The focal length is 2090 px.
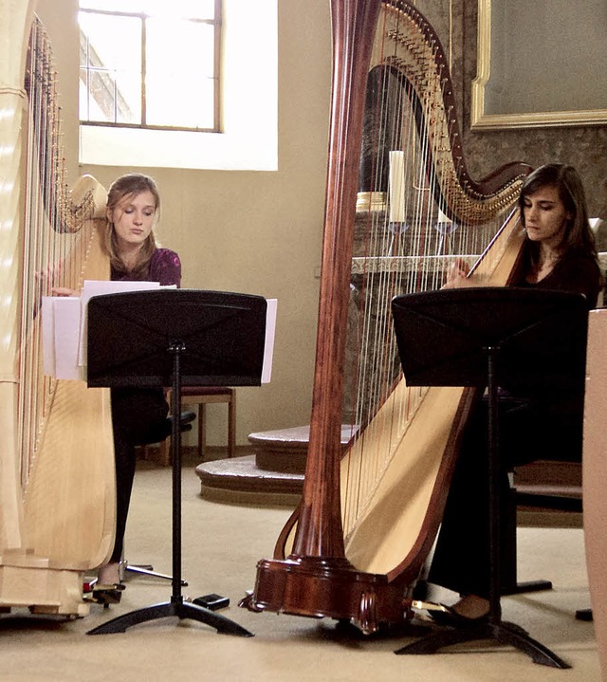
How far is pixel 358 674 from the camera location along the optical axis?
4.66m

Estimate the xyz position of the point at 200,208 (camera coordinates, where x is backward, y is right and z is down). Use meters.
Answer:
(-13.82, -0.68, -0.88)

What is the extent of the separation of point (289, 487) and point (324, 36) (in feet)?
16.7

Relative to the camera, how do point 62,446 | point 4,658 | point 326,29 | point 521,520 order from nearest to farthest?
point 4,658, point 62,446, point 521,520, point 326,29

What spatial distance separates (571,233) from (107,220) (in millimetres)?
1506

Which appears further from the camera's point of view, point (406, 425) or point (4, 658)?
point (406, 425)

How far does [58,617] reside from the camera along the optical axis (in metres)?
5.57

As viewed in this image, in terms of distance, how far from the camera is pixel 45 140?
522 centimetres

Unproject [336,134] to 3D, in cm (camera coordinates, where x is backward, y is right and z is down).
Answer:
(-482, 8, -48)

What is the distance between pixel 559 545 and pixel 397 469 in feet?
8.02

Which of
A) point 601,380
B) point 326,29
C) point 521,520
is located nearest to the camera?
point 601,380

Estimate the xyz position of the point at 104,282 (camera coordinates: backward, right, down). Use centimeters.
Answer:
(-526, -50, -15)

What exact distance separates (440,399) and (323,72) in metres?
8.16

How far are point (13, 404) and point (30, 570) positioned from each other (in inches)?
23.9

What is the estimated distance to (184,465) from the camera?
41.3 feet

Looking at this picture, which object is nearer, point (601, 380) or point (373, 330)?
point (601, 380)

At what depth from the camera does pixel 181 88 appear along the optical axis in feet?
47.4

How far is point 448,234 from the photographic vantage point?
10141 mm

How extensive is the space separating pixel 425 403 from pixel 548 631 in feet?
2.75

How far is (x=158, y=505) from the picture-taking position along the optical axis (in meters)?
9.65

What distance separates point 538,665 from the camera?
15.9ft

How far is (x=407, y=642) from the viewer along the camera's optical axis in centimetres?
523
